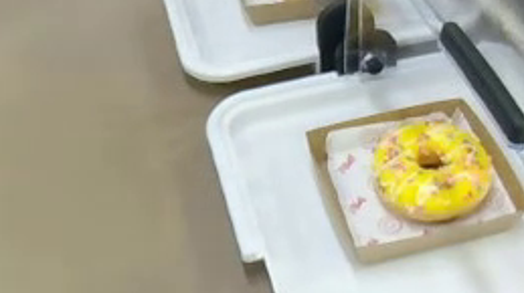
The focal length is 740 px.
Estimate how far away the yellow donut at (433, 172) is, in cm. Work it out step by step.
Actual size ≈ 9.3 cm
Opposite edges: (375, 171), (492, 171)
Apparent size = 492 − 375 = 117 px
Depth = focal length × actual size ÷ apparent size = 740 × 9.3 ÷ 117 = 58.8 cm
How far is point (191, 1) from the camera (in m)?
0.79
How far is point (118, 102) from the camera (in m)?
0.71
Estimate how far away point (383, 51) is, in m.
0.63
